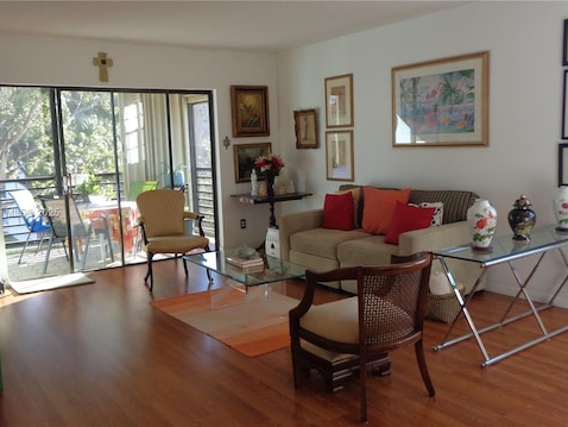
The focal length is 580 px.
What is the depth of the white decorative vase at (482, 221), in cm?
356.4
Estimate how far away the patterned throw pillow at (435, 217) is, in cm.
476.6
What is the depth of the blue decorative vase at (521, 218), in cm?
380.5
